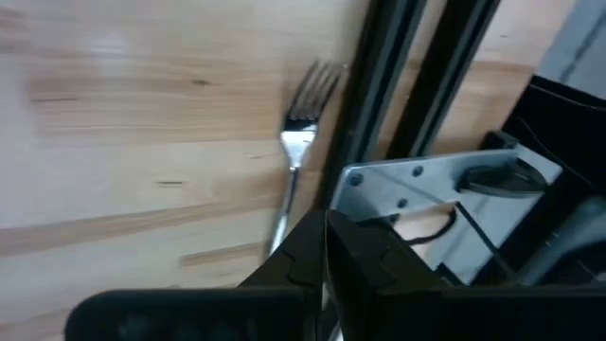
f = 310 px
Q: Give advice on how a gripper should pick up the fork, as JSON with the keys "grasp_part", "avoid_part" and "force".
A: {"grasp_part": "handle", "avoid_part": "tines", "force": "gentle but firm"}
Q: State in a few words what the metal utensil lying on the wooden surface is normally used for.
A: Eating food
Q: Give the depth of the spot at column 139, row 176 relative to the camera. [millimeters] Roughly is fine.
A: 169
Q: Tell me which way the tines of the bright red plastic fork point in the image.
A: The fork is silver metal, not red plastic; its tines point up.
